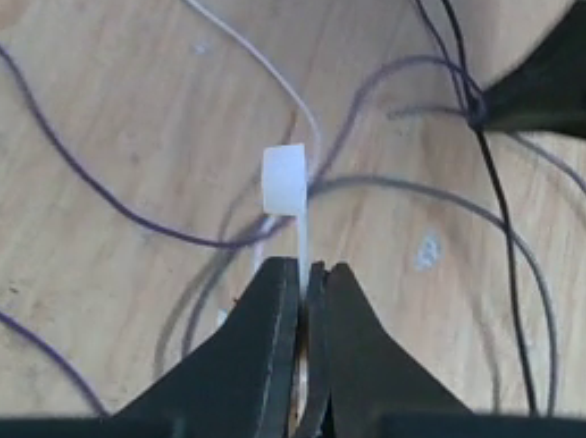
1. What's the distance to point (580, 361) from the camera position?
about 34 centimetres
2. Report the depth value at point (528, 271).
about 34 centimetres
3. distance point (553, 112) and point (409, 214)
about 6 centimetres
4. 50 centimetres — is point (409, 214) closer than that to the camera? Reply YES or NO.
YES
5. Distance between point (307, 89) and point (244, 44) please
about 3 centimetres
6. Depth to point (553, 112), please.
about 28 centimetres
